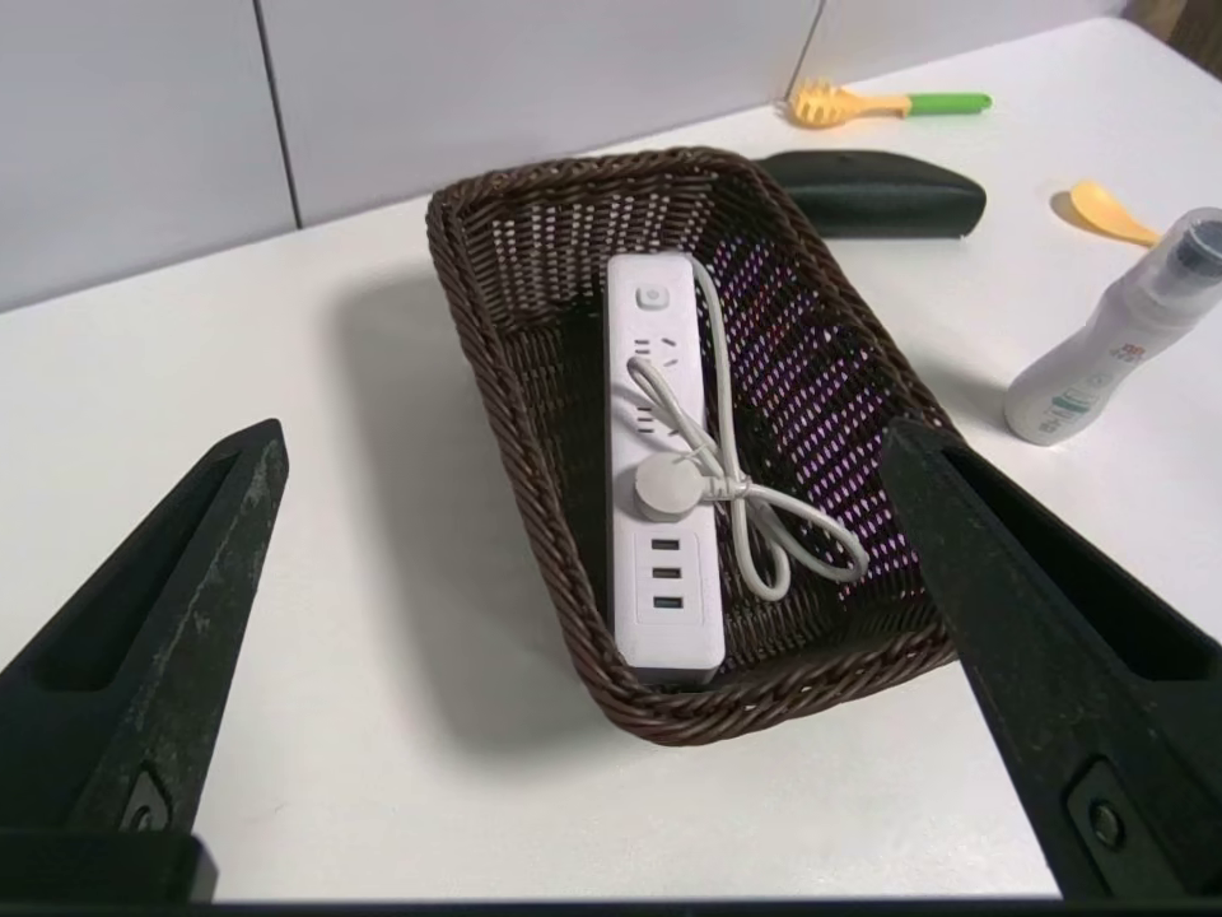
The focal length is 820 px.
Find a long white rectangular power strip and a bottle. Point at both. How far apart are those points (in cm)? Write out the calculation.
Long white rectangular power strip: at (665, 552), depth: about 38.0 cm
Bottle: at (1213, 250), depth: about 37.2 cm
Gap across the image: about 28.6 cm
Depth gap = 38.0 - 37.2 = 0.8 cm
Total distance = sqrt(gap across the image^2 + depth gap^2) = sqrt(28.6^2 + 0.8^2) = 28.6 cm
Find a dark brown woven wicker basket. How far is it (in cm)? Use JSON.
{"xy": [530, 224], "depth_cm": 45.6}
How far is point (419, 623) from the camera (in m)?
0.411
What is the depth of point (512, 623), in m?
0.414
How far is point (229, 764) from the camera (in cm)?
37.0
